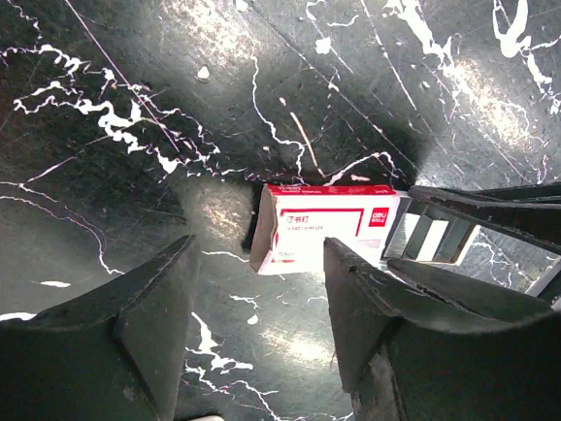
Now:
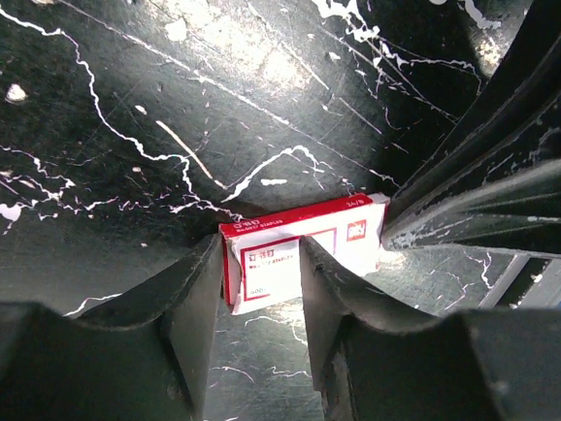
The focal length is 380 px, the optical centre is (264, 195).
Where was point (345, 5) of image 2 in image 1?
[442, 46]
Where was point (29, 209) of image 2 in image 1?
[182, 165]
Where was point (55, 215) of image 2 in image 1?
[198, 174]
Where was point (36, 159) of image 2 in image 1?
[200, 126]
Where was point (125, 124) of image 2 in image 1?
[268, 110]
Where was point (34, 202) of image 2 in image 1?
[187, 160]
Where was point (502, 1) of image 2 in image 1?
[555, 62]
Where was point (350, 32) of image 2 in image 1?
[441, 68]
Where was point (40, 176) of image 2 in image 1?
[198, 140]
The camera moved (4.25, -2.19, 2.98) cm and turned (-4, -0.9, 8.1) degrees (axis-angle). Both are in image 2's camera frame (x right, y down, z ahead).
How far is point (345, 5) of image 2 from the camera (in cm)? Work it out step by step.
Match in image 1: (442, 46)
Lens distortion: small
With the camera's turn undone = (442, 46) rotated by (4, 0.9, -8.1) degrees = (430, -12)
Disparity in x = 430 - 345 = 85 px
Pixels from centre = 430 - 264 = 166 px
Depth = (focal length · move right - pixels from centre · move ahead) / disparity = (380 · 4.25 - 166 · 2.98) / 85 = (1615 - 494.68) / 85 = 1120.32 / 85 = 13.2 cm
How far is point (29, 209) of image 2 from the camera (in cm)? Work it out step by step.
Match in image 1: (182, 165)
Lens distortion: small
With the camera's turn undone = (182, 165) rotated by (4, 0.9, -8.1) degrees = (182, 150)
Disparity in x = 182 - 29 = 153 px
Pixels from centre = 182 - 264 = -82 px
Depth = (focal length · move right - pixels from centre · move ahead) / disparity = (380 · 4.25 - (-82) · 2.98) / 153 = (1615 - (-244.36)) / 153 = 1859.36 / 153 = 12.2 cm
